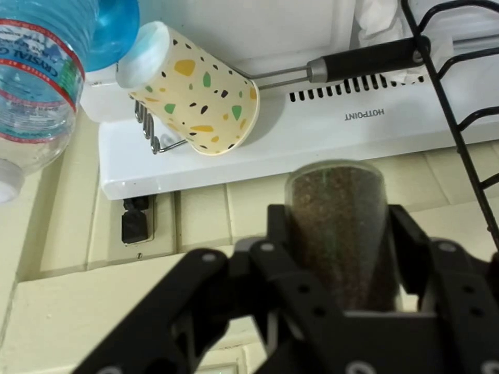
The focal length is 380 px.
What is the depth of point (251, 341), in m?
0.358
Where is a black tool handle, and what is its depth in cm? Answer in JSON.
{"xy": [391, 56], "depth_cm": 39.5}
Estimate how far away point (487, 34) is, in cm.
45.1
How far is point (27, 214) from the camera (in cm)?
45.6
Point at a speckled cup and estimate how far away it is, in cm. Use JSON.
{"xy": [194, 92], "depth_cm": 31.2}
